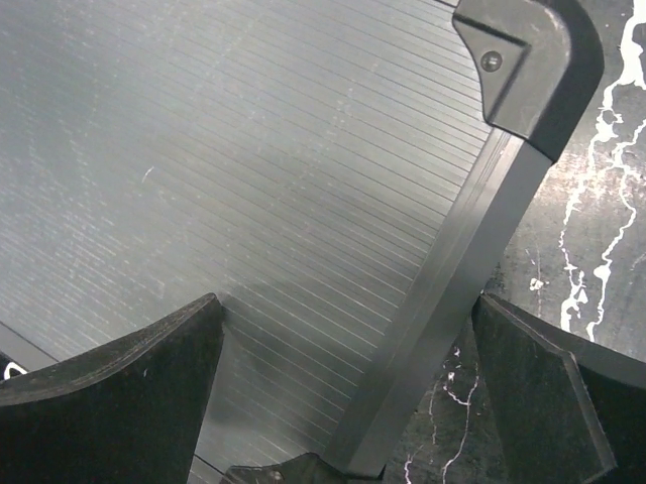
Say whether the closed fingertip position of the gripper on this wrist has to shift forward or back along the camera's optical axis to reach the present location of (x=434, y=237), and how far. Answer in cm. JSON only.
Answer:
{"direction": "back", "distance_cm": 2.0}

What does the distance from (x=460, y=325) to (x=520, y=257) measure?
0.105 metres

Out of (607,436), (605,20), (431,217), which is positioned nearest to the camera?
(607,436)

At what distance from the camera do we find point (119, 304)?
0.162 metres

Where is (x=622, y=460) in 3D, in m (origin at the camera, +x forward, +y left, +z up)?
(0.064, -0.047, -0.034)

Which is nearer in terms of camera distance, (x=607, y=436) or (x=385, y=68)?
(x=607, y=436)

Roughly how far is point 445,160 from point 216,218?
7.8cm

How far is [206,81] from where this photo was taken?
152 millimetres

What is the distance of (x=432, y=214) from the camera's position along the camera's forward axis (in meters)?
0.130

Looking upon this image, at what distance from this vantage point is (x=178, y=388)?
11.0cm

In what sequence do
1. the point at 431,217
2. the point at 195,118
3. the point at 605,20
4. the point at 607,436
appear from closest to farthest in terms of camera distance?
1. the point at 607,436
2. the point at 431,217
3. the point at 195,118
4. the point at 605,20

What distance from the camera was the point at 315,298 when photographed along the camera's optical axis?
0.467ft

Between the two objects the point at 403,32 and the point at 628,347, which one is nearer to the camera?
the point at 403,32

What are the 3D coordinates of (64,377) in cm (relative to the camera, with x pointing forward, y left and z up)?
(8.2, 4.7, -2.5)

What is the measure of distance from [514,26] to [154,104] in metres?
0.119

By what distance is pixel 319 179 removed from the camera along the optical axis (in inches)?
5.57

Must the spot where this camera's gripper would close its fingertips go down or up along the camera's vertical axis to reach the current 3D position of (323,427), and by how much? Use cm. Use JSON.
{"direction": "down", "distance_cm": 4.1}

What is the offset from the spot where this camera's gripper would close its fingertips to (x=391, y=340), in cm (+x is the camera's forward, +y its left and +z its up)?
(-1.5, -1.8, -1.1)

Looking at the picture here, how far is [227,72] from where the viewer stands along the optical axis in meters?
0.150

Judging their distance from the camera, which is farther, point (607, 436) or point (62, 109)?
point (62, 109)

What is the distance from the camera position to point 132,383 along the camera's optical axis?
0.090 metres

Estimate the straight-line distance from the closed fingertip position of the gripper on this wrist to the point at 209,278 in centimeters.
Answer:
4.3

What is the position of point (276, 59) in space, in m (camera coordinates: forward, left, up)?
(0.145, 0.015, 0.060)

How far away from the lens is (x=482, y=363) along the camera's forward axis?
5.34 inches

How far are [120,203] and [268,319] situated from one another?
69 millimetres

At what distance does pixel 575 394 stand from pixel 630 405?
1.6cm

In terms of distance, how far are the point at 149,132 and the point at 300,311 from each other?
82 millimetres
